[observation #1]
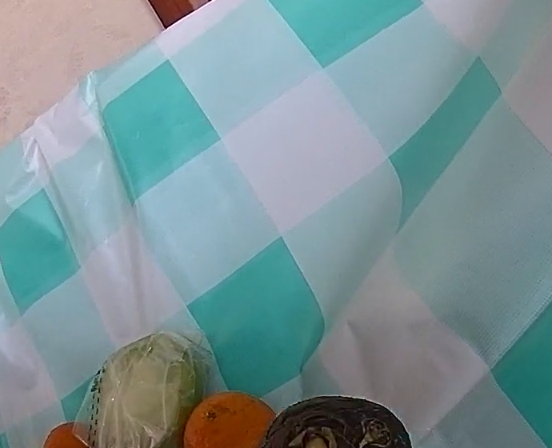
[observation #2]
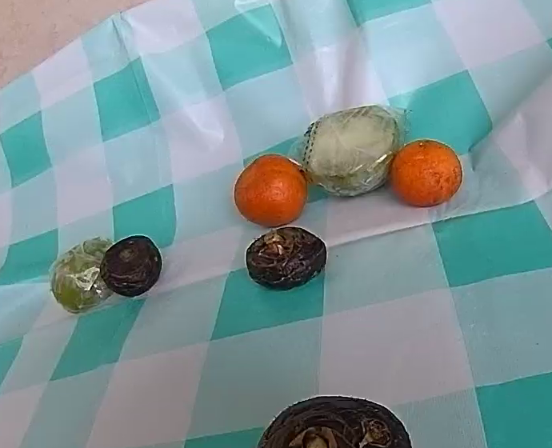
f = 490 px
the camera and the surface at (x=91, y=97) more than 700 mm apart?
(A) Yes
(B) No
(B) No
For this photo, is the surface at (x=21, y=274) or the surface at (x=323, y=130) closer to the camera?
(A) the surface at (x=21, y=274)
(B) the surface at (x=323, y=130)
(B) the surface at (x=323, y=130)
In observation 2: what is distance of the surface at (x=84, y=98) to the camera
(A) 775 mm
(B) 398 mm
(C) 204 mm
(B) 398 mm
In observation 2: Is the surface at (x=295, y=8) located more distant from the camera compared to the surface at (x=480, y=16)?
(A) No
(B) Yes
(B) Yes
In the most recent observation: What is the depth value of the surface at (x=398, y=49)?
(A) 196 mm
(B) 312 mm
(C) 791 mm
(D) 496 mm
(B) 312 mm
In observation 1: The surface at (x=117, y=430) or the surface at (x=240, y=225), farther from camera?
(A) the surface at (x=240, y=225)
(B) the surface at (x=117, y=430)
(A) the surface at (x=240, y=225)
